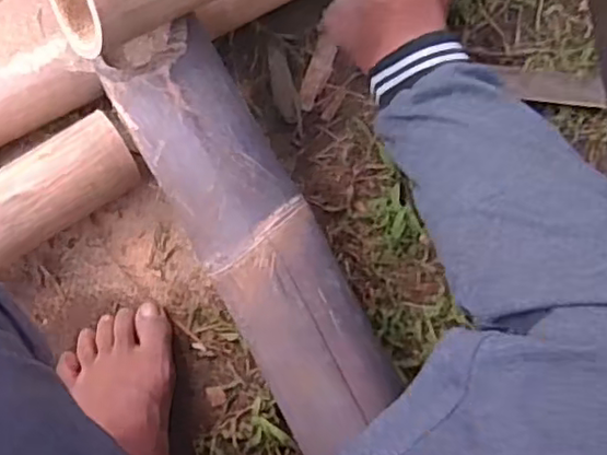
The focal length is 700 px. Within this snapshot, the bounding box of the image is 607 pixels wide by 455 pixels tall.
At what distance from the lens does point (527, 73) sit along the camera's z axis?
0.762 metres

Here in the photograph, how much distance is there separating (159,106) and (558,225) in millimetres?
297

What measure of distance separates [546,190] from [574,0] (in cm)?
38.4

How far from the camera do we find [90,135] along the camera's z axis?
1.946 feet

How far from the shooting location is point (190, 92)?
548mm

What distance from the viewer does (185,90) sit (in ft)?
1.795

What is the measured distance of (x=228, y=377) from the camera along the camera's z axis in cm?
65.5

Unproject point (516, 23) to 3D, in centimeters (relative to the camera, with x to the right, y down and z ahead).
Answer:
(21.5, -21.5, 77.9)

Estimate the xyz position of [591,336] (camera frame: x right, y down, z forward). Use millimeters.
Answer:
(164, 63, 456)

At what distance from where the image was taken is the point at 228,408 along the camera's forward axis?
651mm

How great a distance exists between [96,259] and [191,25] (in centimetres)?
24.3

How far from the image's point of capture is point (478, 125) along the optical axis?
1.872 ft

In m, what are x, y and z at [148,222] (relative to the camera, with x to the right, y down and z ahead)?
(-0.153, -0.005, 0.666)

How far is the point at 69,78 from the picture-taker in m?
0.611

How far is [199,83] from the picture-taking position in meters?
0.550

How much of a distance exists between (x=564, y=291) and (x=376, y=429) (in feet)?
0.521
